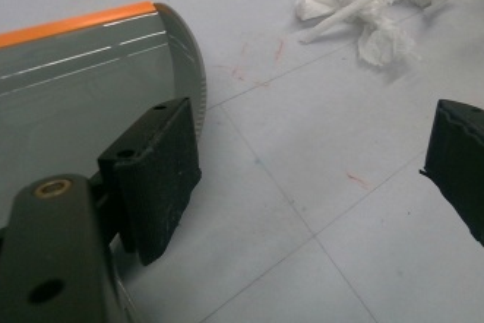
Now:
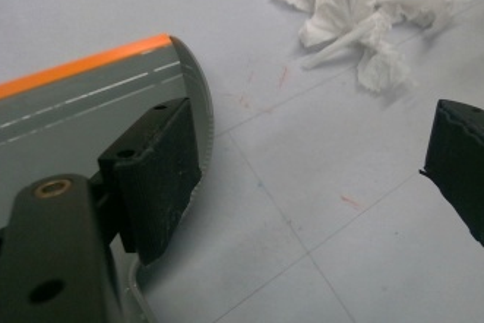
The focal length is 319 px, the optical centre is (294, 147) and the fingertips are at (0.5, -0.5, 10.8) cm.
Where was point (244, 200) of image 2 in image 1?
[240, 179]
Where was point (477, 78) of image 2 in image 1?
[478, 57]
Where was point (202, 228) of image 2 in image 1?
[192, 209]
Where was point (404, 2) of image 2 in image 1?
out of view
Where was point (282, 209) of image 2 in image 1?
[284, 188]
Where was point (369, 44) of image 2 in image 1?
[370, 17]
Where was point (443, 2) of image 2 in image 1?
out of view
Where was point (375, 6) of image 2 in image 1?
out of view
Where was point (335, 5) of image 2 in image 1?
out of view
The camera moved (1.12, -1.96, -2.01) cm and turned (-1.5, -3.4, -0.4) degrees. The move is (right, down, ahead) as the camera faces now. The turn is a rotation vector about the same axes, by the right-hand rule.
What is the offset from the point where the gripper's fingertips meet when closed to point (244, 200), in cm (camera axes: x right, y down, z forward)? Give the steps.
Same point in image 1: (240, 179)
Lens distortion: small
Corrected for the turn = (240, 179) rotated by (1.5, 3.4, 0.4) degrees = (259, 170)
Parallax in y = 170 - 200 = -30 px
Pixels from centre = 170 - 147 = 23 px
Depth = (focal length * move down - pixels from centre * move ahead) / parallax = (319 * (-1.96) - 23 * (-2.01)) / (-30) = (-625.24 - (-46.23)) / (-30) = -579.01 / (-30) = 19.3 cm
Right of the camera = (x - centre x) * depth / focal length = (244 - 294) * 19.3 / 319 = -3.0 cm
Down from the camera = (y - centre y) * depth / focal length = (200 - 147) * 19.3 / 319 = 3.2 cm
Offset = (right, down, depth) - fingertips = (-3.0, 3.2, 19.3) - (0.5, -0.5, 10.8) = (-3.5, 3.7, 8.5) cm
Would closing now pinch that exact spot? no
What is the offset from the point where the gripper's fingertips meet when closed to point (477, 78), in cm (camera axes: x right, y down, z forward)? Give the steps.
Same point in image 1: (478, 57)
Lens distortion: small
Corrected for the turn = (478, 57) rotated by (1.5, 3.4, 0.4) degrees = (506, 46)
Parallax in y = 46 - 78 = -32 px
Pixels from centre = 46 - 147 = -101 px
Depth = (focal length * move down - pixels from centre * move ahead) / parallax = (319 * (-1.96) - (-101) * (-2.01)) / (-32) = (-625.24 - 203.01) / (-32) = -828.25 / (-32) = 25.9 cm
Right of the camera ~ 15.0 cm
Down from the camera ~ -5.7 cm
Offset = (right, down, depth) - fingertips = (15.0, -5.7, 25.9) - (0.5, -0.5, 10.8) = (14.5, -5.2, 15.1) cm
Would closing now pinch that exact spot? no
